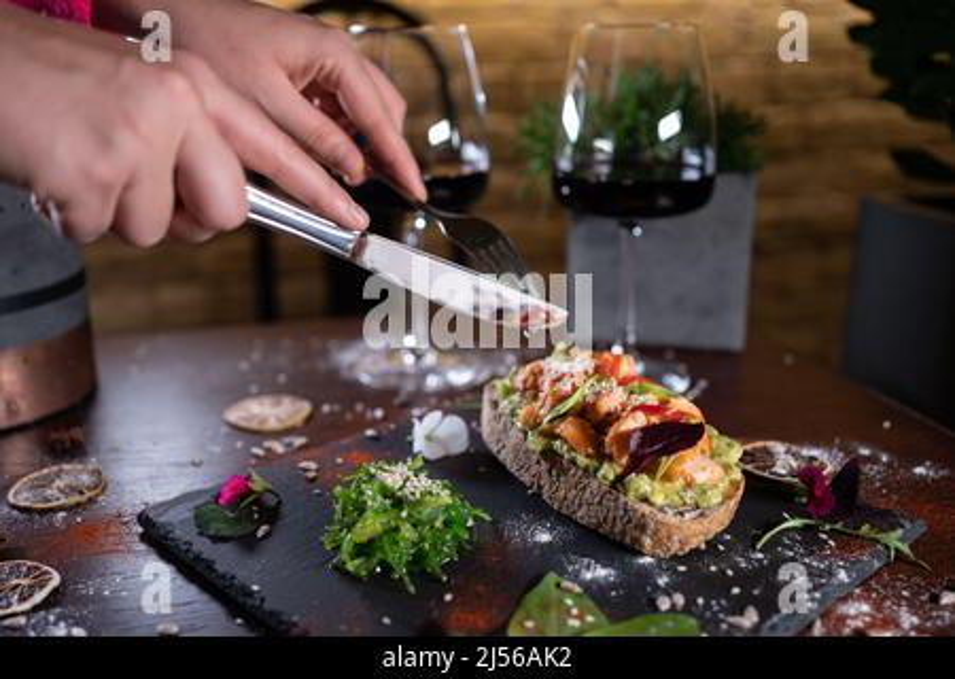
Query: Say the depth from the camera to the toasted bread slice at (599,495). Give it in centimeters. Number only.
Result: 69.5
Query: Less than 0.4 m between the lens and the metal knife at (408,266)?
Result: nope
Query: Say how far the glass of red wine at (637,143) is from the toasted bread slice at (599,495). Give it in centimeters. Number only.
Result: 26.0
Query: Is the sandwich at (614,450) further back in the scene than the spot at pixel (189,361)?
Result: nope
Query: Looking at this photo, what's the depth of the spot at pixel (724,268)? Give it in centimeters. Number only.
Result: 95.3
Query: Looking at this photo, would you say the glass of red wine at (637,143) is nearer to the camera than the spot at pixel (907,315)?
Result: yep
